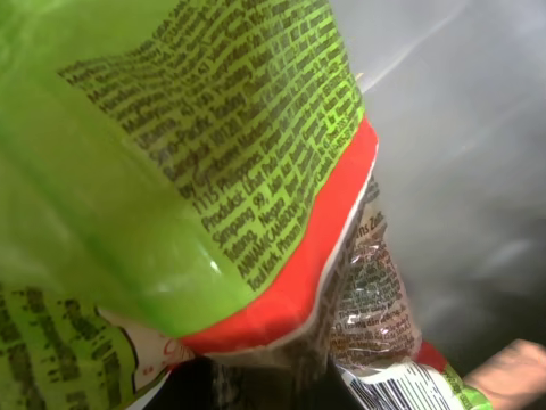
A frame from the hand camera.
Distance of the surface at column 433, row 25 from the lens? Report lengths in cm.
It's about 14.1 cm away.

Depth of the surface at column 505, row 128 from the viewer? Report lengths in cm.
The surface at column 505, row 128 sits about 15.6 cm away.

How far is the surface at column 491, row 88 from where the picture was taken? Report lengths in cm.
The surface at column 491, row 88 sits about 15.0 cm away.

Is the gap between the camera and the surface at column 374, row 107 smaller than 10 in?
yes

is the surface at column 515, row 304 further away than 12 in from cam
no

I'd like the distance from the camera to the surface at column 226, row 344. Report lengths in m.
It's about 0.076 m away.

